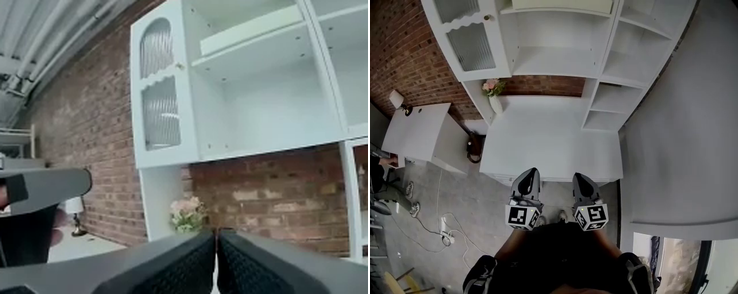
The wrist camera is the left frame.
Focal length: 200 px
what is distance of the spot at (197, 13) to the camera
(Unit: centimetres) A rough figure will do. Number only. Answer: 76
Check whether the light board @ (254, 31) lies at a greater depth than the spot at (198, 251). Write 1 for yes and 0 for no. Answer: 1
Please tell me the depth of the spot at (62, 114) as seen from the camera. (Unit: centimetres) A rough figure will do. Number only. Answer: 215
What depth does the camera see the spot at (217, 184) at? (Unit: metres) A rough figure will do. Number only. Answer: 0.95
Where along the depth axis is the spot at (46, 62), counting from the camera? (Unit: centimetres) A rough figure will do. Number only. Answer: 206
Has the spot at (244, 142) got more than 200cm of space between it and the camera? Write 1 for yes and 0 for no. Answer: 0
